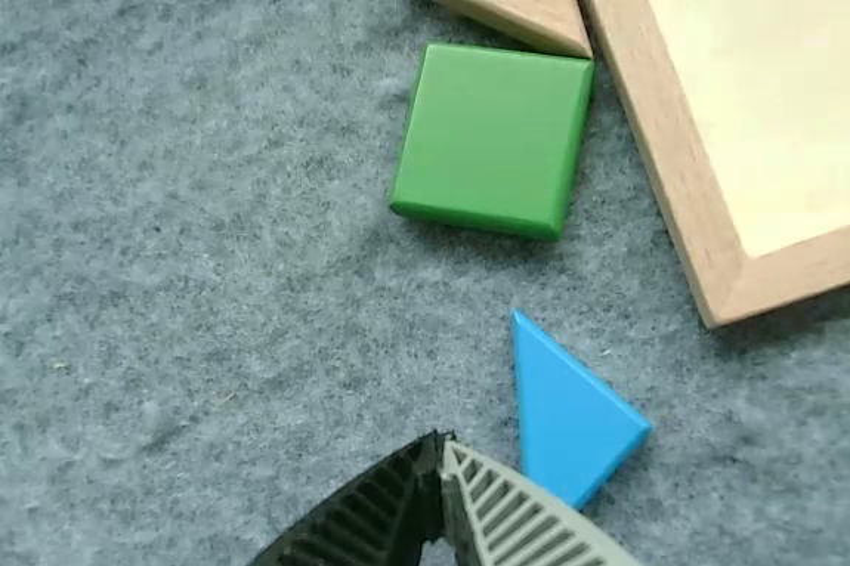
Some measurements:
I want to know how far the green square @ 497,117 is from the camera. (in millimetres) The green square @ 497,117 sits about 133 millimetres away.
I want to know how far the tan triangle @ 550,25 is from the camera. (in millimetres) The tan triangle @ 550,25 sits about 132 millimetres away.
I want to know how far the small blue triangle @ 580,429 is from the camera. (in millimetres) The small blue triangle @ 580,429 sits about 126 millimetres away.
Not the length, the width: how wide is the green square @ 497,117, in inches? Something like 1.4 inches.
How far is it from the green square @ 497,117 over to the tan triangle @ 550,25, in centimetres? Just about 2.0 centimetres.
